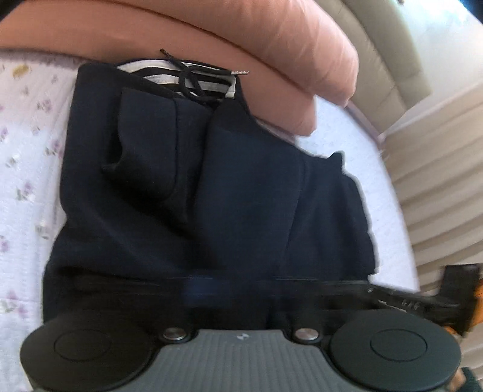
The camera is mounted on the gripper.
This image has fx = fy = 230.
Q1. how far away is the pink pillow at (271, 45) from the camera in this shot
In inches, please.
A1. 8.4 in

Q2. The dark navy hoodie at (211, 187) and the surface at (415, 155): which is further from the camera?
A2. the surface at (415, 155)

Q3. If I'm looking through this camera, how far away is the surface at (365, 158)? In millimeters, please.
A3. 807 mm

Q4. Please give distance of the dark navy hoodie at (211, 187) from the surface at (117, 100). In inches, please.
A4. 4.4 in

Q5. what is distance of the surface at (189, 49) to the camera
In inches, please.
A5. 7.7 in

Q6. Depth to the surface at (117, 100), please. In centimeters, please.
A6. 15.0 cm

